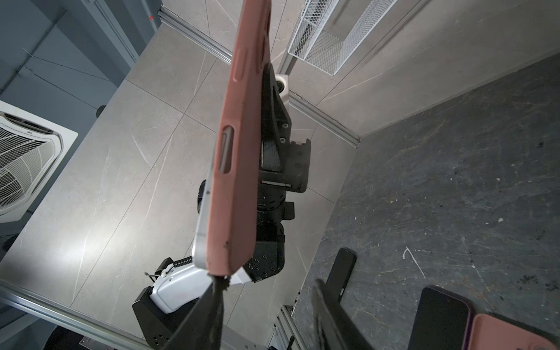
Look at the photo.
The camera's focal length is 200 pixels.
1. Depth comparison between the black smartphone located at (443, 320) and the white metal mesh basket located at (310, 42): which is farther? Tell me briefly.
Farther: the white metal mesh basket
